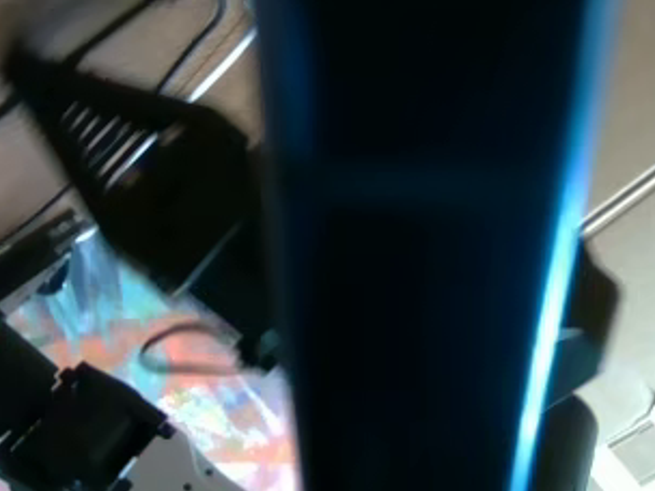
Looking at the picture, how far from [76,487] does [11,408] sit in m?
0.069

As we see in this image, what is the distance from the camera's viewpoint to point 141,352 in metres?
1.200

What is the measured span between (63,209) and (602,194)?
66.1 centimetres

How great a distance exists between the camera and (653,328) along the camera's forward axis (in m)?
0.955

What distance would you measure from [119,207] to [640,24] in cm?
75.4

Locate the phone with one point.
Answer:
(421, 259)

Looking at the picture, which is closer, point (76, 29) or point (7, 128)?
point (76, 29)

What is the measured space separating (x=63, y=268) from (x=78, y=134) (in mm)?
373

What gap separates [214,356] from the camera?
1.167 m

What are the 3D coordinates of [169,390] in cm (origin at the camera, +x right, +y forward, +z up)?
(-26.6, 122.1, -24.8)

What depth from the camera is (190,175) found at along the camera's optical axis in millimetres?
254

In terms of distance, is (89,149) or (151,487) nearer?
(89,149)

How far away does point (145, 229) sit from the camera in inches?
9.63

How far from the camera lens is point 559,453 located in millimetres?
280

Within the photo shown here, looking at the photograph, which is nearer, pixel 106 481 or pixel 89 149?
pixel 89 149

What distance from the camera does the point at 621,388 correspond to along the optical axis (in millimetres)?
1009

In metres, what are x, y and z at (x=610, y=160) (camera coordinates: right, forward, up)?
(0.367, 0.877, 0.111)

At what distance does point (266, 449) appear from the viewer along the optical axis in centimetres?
122.6
